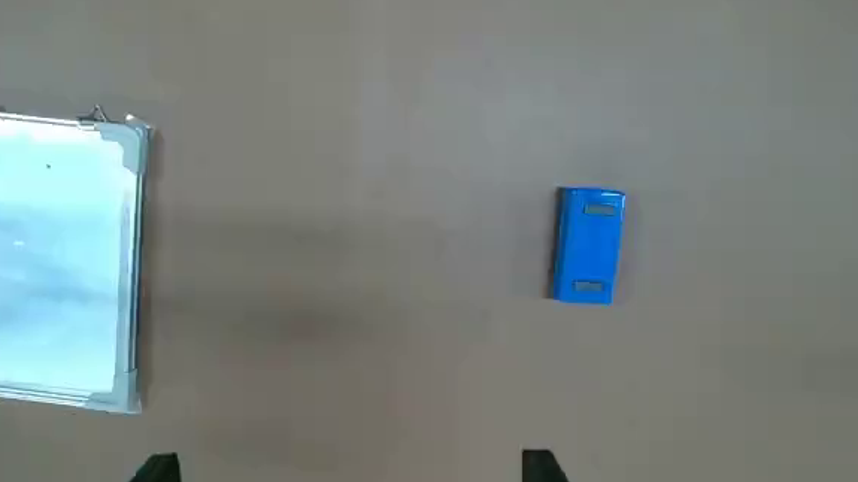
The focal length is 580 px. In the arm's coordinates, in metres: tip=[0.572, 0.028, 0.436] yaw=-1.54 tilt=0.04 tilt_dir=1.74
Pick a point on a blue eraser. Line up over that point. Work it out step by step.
Blue eraser: pixel (590, 243)
Spot straight below the gripper: (399, 254)
Error right in the picture ≈ 0.179 m
Error up in the picture ≈ 0.014 m
Picture right, in the arm's axes = (cos(yaw), sin(yaw)) = (cos(-1.54), sin(-1.54)) = (0.031, -1.000)
Picture up, in the arm's axes = (-sin(yaw), cos(yaw)) = (1.000, 0.031)
Move = error right · picture right + error up · picture up = 0.179 · (0.031, -1.000) + 0.014 · (1.000, 0.031) = (0.020, -0.179) m
New position = tip + move = (0.572, 0.028) + (0.020, -0.179) = (0.592, -0.151) m
Distance to move = √(0.020² + (-0.179)²) = 0.180 m
Already lined up (within 0.02 m)? 0.180 ≥ 0.02, so no
